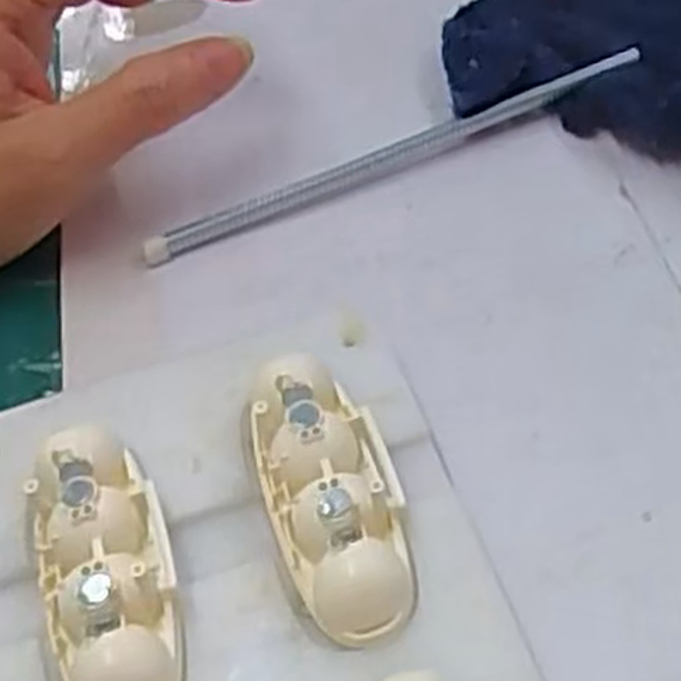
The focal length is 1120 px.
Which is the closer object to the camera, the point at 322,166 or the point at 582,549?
the point at 582,549

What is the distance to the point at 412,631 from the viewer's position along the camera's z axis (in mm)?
217

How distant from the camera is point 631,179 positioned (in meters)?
0.314

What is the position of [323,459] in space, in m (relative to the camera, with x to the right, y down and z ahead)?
(-0.003, 0.024, 0.230)

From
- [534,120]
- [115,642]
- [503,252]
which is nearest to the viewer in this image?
[115,642]

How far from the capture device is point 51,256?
1.019ft

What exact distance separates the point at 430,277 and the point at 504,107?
63mm

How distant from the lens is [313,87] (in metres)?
0.349

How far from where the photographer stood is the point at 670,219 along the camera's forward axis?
30.1cm

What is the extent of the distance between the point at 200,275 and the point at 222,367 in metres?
0.055

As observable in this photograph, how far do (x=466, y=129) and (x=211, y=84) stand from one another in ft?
0.254

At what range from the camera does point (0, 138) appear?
28.0 centimetres

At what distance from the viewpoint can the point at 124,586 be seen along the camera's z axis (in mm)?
213

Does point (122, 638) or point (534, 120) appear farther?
point (534, 120)

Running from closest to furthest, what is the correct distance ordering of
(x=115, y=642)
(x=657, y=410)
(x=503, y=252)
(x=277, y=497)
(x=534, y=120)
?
1. (x=115, y=642)
2. (x=277, y=497)
3. (x=657, y=410)
4. (x=503, y=252)
5. (x=534, y=120)

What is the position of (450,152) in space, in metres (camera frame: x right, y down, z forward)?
(0.032, -0.055, 0.324)

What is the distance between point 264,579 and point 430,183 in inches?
5.34

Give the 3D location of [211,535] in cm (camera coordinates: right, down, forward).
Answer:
(-2.6, 4.0, 23.9)

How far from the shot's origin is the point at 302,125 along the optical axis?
0.337 meters

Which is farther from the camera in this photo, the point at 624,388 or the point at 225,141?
the point at 225,141

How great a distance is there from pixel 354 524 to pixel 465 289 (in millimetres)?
94

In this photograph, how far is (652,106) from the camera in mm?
308

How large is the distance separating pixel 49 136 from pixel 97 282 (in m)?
0.045
